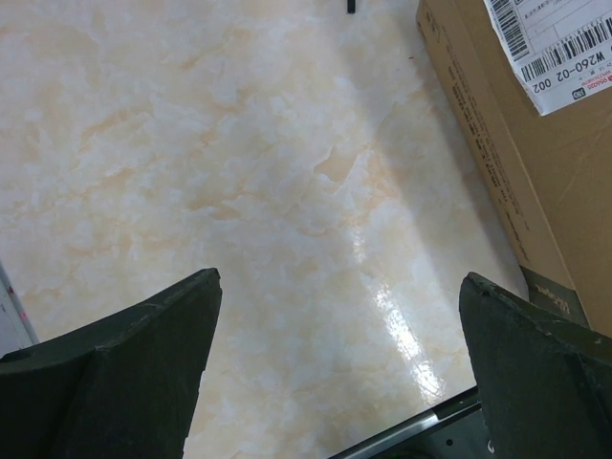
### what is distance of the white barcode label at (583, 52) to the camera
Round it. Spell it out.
eight inches

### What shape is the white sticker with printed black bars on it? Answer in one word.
Rectangular

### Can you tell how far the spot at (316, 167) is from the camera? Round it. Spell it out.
fifteen inches

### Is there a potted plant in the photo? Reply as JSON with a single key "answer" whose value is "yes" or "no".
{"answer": "no"}

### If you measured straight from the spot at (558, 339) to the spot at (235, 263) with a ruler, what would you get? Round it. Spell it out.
thirteen inches

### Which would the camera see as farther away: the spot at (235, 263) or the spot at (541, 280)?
the spot at (235, 263)

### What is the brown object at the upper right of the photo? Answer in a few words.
a cardboard box

